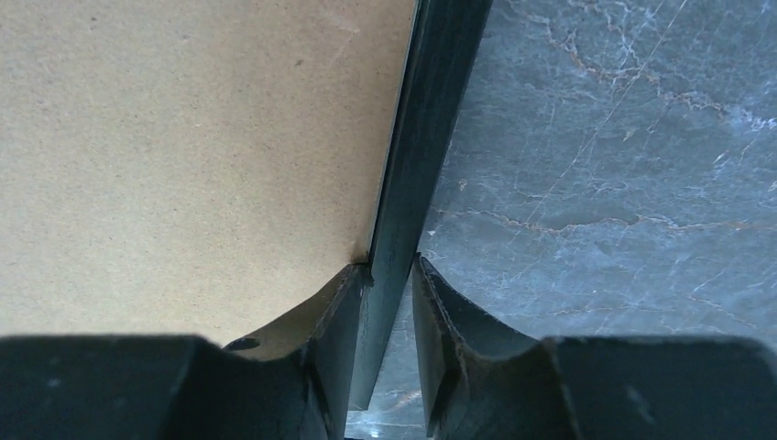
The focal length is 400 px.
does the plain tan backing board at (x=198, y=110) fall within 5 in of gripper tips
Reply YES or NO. YES
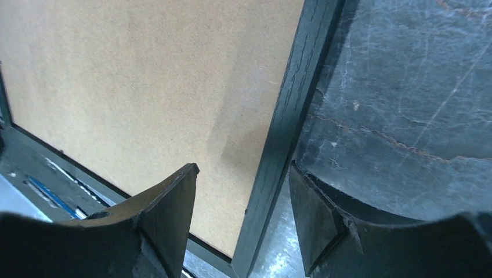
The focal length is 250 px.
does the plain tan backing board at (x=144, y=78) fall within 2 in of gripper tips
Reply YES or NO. NO
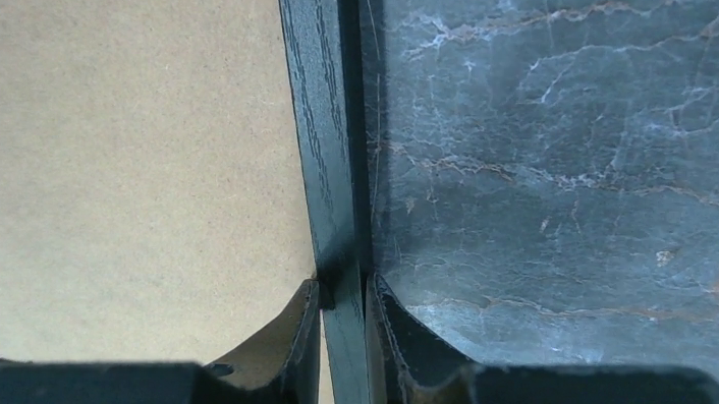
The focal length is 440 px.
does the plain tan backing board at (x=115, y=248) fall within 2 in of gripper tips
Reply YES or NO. NO
